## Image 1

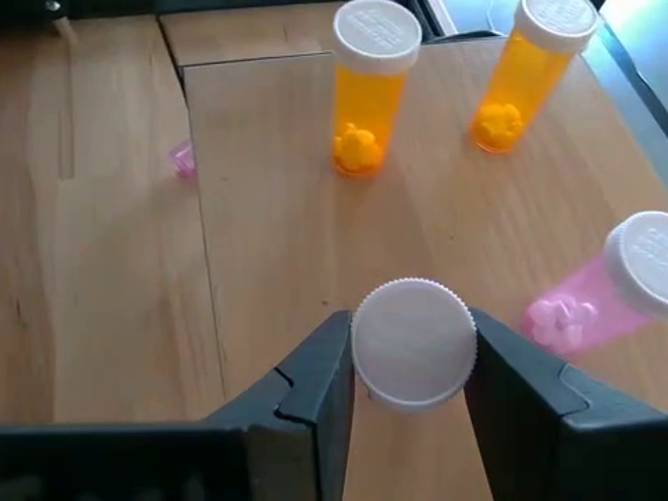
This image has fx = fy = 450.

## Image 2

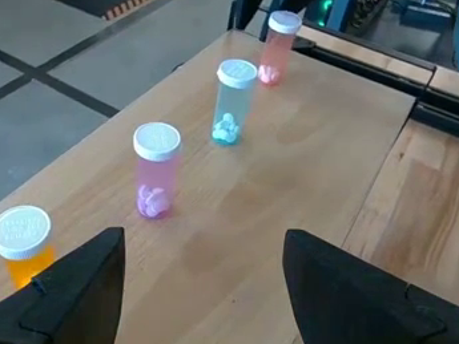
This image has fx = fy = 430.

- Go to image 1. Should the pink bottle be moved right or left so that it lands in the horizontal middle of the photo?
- Left.
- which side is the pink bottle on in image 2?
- Left.
